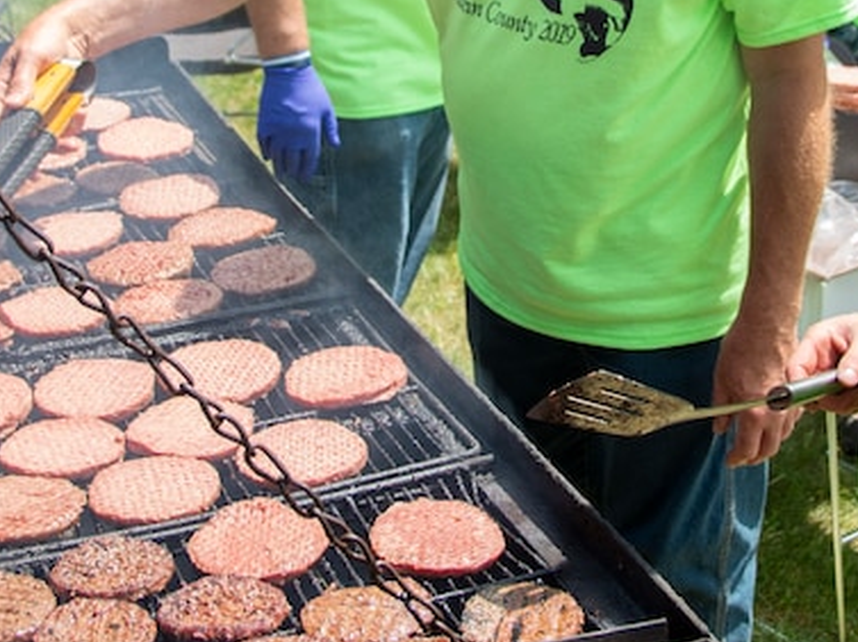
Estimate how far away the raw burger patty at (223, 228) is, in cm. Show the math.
Edges: (172, 227), (276, 227)
Actual span ≈ 24.5 cm
Span in pixels = 276 - 172 = 104 px
Focal length ≈ 1720 px
Depth = focal length · actual span / span in pixels = 1720 · 24.5 / 104 = 405.2 cm
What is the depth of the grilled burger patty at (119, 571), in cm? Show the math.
Edges: (52, 566), (174, 573)
Actual span ≈ 20.1 cm
Span in pixels = √((174 - 52)² + (573 - 566)²) = 122 px
Depth = focal length · actual span / span in pixels = 1720 · 20.1 / 122 = 283.4 cm
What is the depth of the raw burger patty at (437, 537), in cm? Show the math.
Edges: (369, 537), (505, 537)
Actual span ≈ 22.4 cm
Span in pixels = 505 - 369 = 136 px
Depth = focal length · actual span / span in pixels = 1720 · 22.4 / 136 = 283.3 cm
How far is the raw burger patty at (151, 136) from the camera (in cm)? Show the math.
Edges: (96, 139), (194, 139)
Actual span ≈ 25.6 cm
Span in pixels = 194 - 96 = 98 px
Depth = focal length · actual span / span in pixels = 1720 · 25.6 / 98 = 449.3 cm
